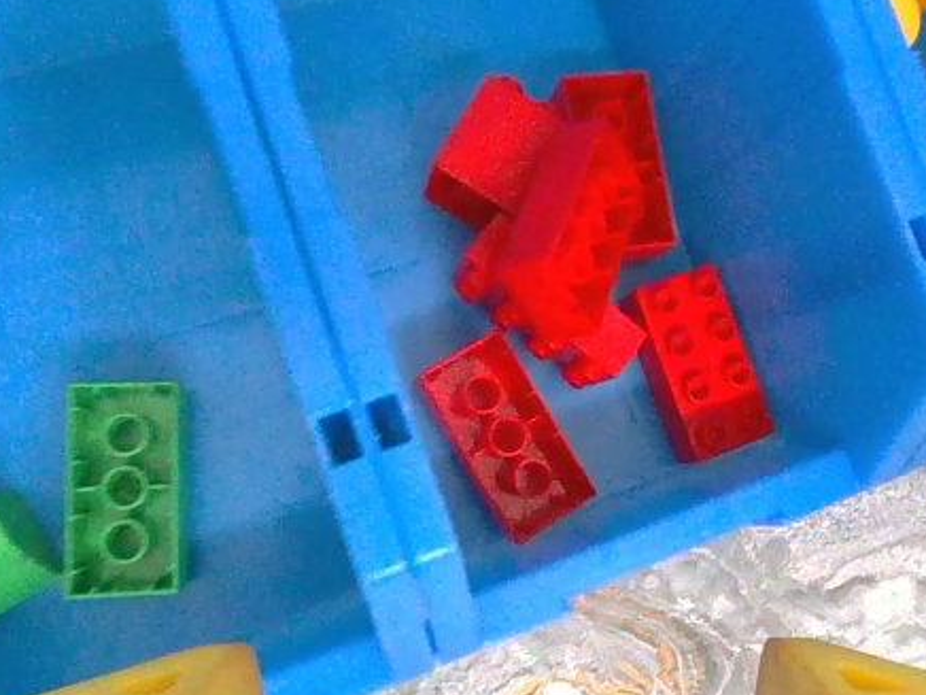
**Question:** Cropping in from just one edge, from which edge, bottom or top, would the red lego near <510, 443> survive longer than the green brick near <128, 553>?
**Answer:** Bottom

**Question:** Looking from the camera, on which side of the green brick near <128, 553> would you fail to find the red lego near <510, 443>, right or left?
**Answer:** Left

**Question:** To protect a centred gripper from the green brick near <128, 553>, on which side should a bumper pad go, right or left?
**Answer:** Left

**Question:** Turning the photo upside down by flipping it top to bottom, on which side would the blue bin near <132, 109> appear, right or left?
**Answer:** Left

